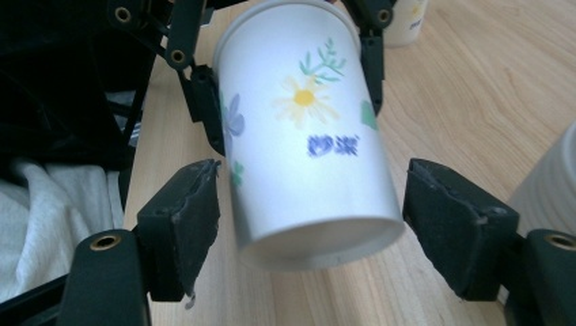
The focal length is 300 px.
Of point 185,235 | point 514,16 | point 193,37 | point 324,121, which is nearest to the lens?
point 185,235

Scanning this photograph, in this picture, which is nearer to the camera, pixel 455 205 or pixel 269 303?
pixel 455 205

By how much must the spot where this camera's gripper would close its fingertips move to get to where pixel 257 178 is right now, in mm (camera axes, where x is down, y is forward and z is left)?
(-2, -21, 18)

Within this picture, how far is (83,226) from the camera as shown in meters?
0.248

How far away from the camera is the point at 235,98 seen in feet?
0.343

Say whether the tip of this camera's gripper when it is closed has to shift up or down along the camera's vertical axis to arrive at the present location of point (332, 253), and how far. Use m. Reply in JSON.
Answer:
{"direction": "down", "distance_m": 0.026}

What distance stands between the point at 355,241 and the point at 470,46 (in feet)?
0.910

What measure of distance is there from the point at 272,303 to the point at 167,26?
162 millimetres

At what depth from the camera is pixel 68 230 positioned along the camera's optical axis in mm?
233

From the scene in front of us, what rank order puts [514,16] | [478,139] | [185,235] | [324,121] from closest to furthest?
[185,235] < [324,121] < [478,139] < [514,16]

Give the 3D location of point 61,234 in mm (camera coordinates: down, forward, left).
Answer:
(55, 226, 174)

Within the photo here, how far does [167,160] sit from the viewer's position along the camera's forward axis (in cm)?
27.6

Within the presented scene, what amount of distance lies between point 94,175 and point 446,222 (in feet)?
1.150

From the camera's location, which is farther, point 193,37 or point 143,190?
point 143,190

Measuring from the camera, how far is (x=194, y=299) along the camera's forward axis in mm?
195

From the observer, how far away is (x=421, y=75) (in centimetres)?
27.4

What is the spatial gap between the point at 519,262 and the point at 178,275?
75mm

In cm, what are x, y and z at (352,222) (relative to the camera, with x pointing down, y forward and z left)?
(1.7, 8.6, -1.9)

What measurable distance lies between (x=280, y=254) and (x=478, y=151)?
18.8 centimetres

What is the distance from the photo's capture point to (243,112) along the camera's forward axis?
100 millimetres

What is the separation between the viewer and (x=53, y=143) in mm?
313

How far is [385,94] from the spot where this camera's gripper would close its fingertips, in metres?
0.190

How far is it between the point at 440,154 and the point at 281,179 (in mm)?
178

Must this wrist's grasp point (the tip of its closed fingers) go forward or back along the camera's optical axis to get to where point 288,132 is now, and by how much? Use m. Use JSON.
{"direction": "back", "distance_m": 0.021}

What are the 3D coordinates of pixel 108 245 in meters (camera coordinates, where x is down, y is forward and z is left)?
(0.019, 0.066, 0.040)

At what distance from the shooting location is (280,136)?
0.092m

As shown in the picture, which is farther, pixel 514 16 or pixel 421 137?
pixel 514 16
